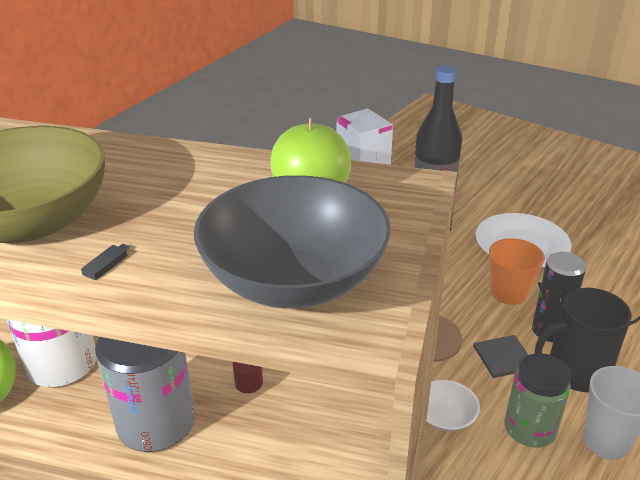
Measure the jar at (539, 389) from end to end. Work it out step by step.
Real size ≈ 11.7 cm
Edges: (524, 444), (550, 355)
Apparent size = √((550 - 524)² + (444 - 355)²) = 93 px
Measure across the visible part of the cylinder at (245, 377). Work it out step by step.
Real size ≈ 2.7 cm
Edges: (234, 377), (262, 377)
Apparent size = 262 - 234 = 28 px
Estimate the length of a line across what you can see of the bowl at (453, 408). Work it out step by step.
Real size ≈ 6.5 cm
Edges: (451, 430), (457, 383)
Apparent size = √((457 - 451)² + (430 - 383)²) = 47 px
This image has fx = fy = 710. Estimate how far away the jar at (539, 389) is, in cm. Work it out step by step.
Depth = focal length × real size / apparent size = 710 × 11.7 / 93 = 89.3 cm
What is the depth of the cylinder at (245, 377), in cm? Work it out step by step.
Depth = focal length × real size / apparent size = 710 × 2.7 / 28 = 68.5 cm
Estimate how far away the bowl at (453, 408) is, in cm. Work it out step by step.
Depth = focal length × real size / apparent size = 710 × 6.5 / 47 = 98.2 cm
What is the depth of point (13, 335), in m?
0.682
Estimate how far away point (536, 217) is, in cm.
129.4
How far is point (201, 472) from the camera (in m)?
0.634
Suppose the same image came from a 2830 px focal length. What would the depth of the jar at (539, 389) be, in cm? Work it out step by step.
Depth = focal length × real size / apparent size = 2830 × 11.7 / 93 = 356.0 cm
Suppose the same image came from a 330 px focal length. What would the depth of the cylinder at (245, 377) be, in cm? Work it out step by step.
Depth = focal length × real size / apparent size = 330 × 2.7 / 28 = 31.8 cm
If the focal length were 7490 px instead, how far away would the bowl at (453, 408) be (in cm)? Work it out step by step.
Depth = focal length × real size / apparent size = 7490 × 6.5 / 47 = 1035.9 cm
